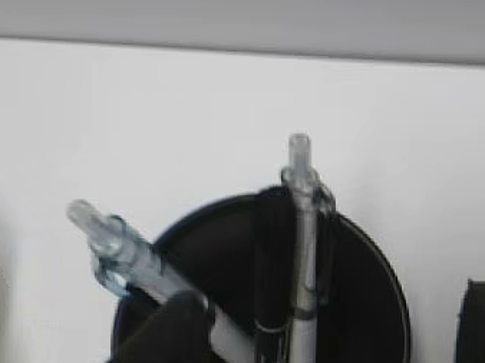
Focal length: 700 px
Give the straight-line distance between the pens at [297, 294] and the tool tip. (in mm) 85
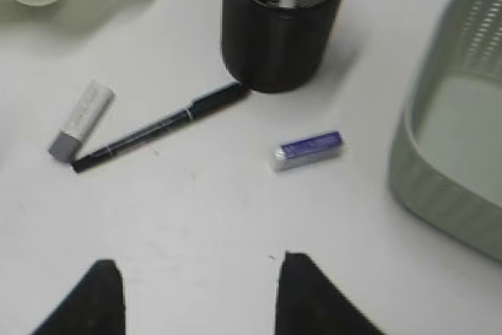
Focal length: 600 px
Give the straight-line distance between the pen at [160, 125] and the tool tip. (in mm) 308
